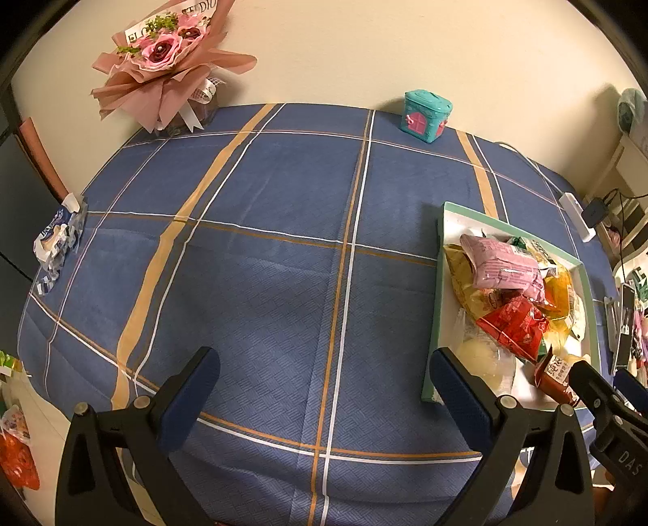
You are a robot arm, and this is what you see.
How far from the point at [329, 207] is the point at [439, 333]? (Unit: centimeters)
Best guess: 19.4 cm.
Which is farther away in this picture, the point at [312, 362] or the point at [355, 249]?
It would be the point at [355, 249].
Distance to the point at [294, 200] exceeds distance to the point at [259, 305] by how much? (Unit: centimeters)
6.7 cm, approximately.
